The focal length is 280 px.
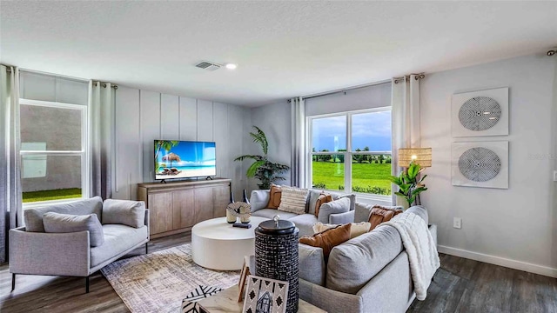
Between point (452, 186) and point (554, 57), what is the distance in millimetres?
1744

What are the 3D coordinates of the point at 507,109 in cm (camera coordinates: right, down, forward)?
(269, -55, 323)

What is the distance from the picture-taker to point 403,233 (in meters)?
2.09

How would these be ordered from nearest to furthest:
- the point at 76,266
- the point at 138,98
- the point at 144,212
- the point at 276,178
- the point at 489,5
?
the point at 489,5, the point at 76,266, the point at 144,212, the point at 138,98, the point at 276,178

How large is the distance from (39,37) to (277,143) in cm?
411

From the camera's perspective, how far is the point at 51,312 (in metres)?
2.32

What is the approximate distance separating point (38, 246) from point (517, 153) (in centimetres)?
519

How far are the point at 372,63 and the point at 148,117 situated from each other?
3.82m

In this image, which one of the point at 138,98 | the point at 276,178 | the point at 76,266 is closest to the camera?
the point at 76,266

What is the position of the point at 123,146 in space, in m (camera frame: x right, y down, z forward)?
(-2.61, -0.17, 4.62)

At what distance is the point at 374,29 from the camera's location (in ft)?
7.98

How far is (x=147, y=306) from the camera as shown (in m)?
2.39

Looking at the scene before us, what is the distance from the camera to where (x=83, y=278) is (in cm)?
296

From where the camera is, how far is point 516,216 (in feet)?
10.6

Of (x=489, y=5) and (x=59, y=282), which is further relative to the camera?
(x=59, y=282)

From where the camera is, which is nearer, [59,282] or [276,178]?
[59,282]

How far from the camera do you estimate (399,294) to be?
6.16ft

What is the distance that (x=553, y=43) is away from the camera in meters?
2.80

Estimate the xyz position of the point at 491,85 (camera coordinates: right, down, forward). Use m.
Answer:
(2.59, -0.86, 3.35)

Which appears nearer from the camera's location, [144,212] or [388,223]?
[388,223]

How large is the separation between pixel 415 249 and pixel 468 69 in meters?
2.66

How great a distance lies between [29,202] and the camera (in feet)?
12.5

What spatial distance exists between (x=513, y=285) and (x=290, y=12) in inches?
135
